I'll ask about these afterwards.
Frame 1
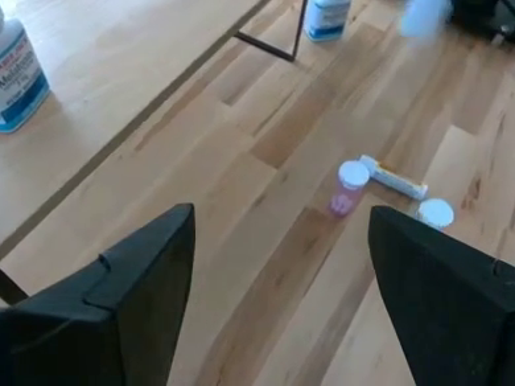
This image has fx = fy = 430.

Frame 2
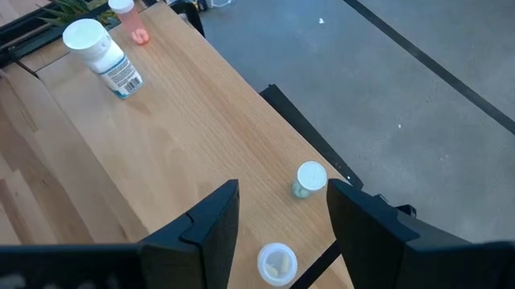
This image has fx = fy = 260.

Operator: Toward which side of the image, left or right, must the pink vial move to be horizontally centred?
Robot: Right
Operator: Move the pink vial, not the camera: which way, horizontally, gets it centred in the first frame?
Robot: Left
